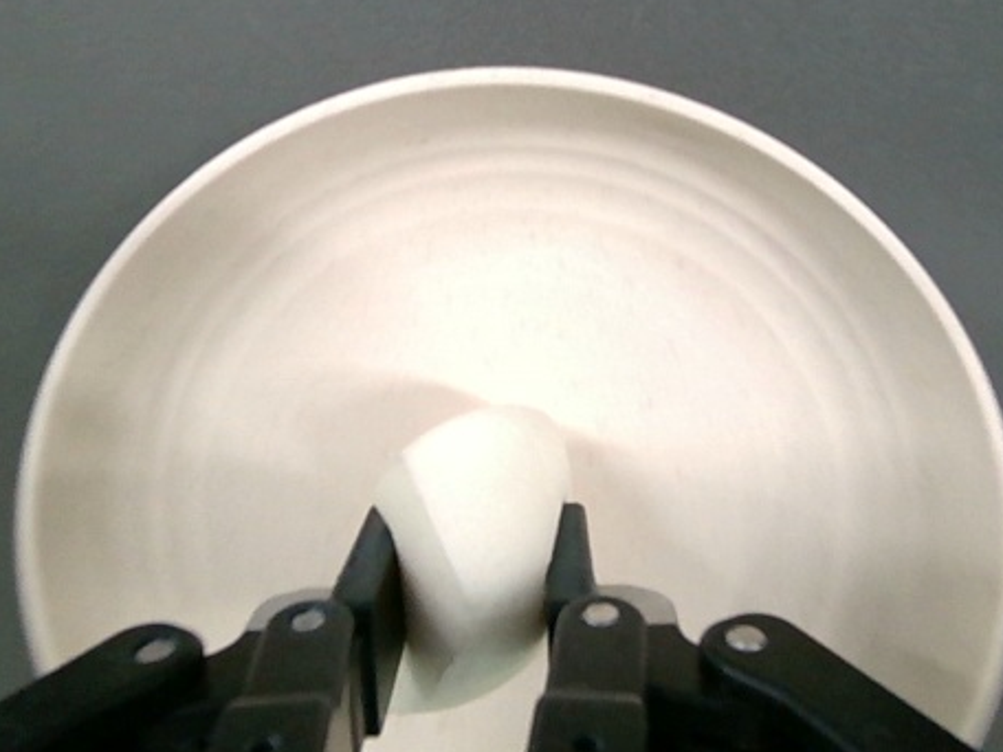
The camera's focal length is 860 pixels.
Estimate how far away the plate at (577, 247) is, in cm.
16.8
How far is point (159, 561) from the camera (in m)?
0.18
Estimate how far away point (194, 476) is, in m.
0.19
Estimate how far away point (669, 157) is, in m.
0.17
